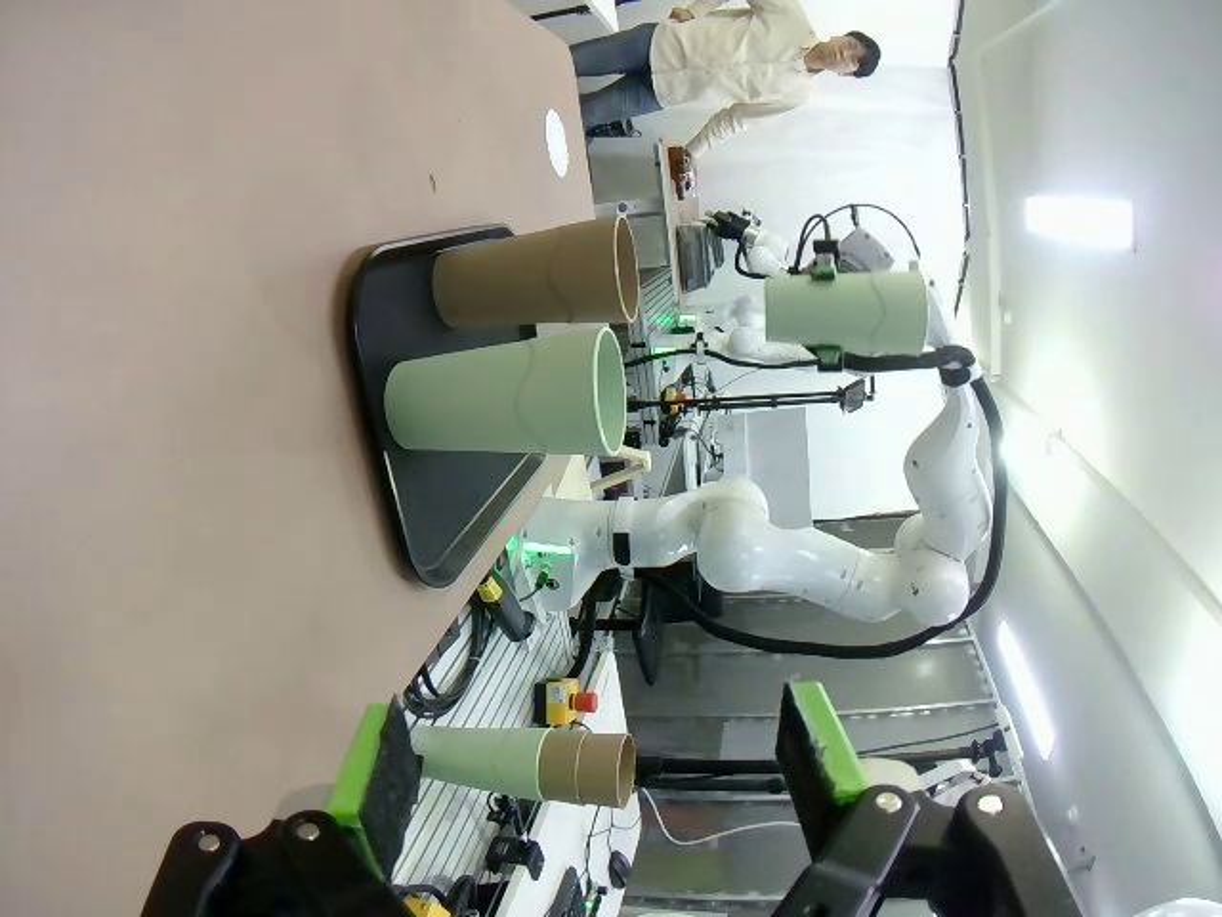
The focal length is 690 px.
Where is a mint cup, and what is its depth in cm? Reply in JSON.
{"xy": [548, 392], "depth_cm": 41.6}
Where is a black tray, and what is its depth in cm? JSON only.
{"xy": [447, 497], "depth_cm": 59.6}
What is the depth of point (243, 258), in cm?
33.2
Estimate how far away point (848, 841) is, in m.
0.09
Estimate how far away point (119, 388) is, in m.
0.25
